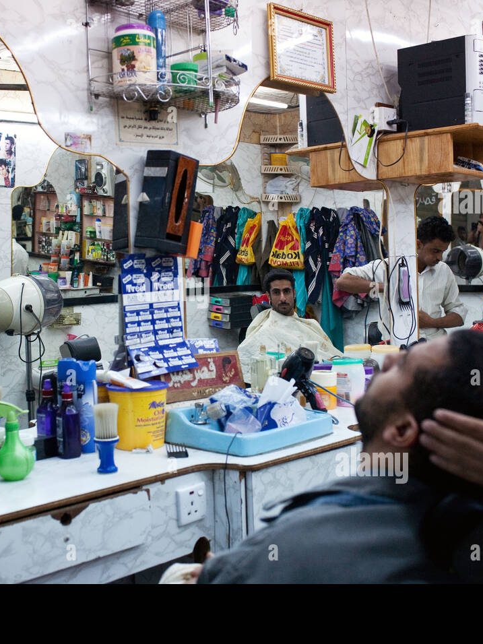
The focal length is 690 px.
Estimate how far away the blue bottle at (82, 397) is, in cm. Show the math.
Edge pixels: (82, 360), (82, 452)
Actual span ≈ 32.1 cm
Span in pixels = 452 - 360 = 92 px
Distance = focal length · actual span / span in pixels = 690 · 32.1 / 92 = 240.8 cm
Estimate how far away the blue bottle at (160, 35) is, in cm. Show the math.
Edge pixels: (155, 9), (160, 82)
Actual span ≈ 28.3 cm
Span in pixels = √((160 - 155)² + (82 - 9)²) = 73 px
Distance = focal length · actual span / span in pixels = 690 · 28.3 / 73 = 267.5 cm
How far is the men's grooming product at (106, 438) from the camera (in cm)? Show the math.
Edge pixels: (106, 402), (107, 473)
Actual span ≈ 21.8 cm
Span in pixels = √((107 - 106)² + (473 - 402)²) = 71 px
Distance = focal length · actual span / span in pixels = 690 · 21.8 / 71 = 211.9 cm
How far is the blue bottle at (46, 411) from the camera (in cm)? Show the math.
Edge pixels: (47, 378), (46, 437)
Actual span ≈ 20.6 cm
Span in pixels = √((47 - 46)² + (437 - 378)²) = 59 px
Distance = focal length · actual span / span in pixels = 690 · 20.6 / 59 = 240.9 cm
